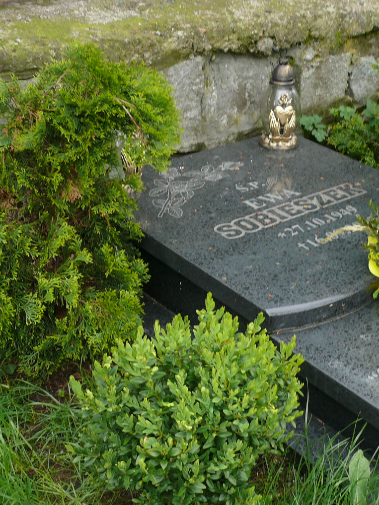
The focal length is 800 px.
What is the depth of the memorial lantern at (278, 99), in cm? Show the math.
Edges: (287, 59), (278, 150)
Actual size ~ 29.6 cm
Size in pixels = sqrt((287 - 278)**2 + (150 - 59)**2) = 91 px
Distance = focal length * actual size / size in pixels = 800 * 29.6 / 91 = 260.2 cm
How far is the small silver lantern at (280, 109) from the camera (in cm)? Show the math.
Edges: (287, 59), (276, 150)
Actual size ~ 29.6 cm
Size in pixels = sqrt((287 - 276)**2 + (150 - 59)**2) = 92 px
Distance = focal length * actual size / size in pixels = 800 * 29.6 / 92 = 257.4 cm
